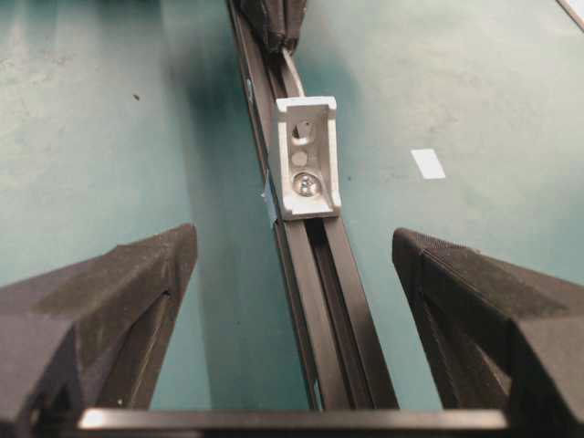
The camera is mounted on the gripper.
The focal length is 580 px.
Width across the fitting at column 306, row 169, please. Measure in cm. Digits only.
2.2
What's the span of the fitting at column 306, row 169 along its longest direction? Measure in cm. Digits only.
3.7
